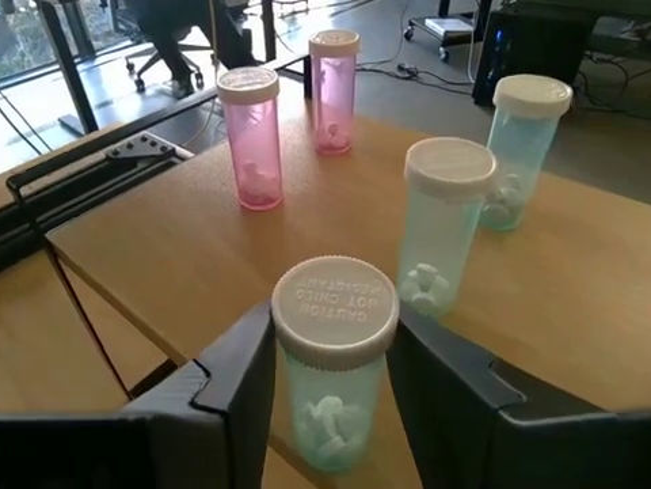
1. Would you say the pink bottle at (248,86) is left or right of the gripper? Return JSON.
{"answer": "left"}
2. Would the jaws have to travel up or down in the wrist-cam image to be aimed directly at the pink bottle at (248,86)? Return JSON.
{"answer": "up"}
3. Are my fingertips within 30 mm of the cap at (335,304)? Return JSON.
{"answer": true}
4. How much reach is still needed along the approach axis to get level with the pink bottle at (248,86)? Report lengths in millimetres. Return JSON.
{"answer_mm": 96}
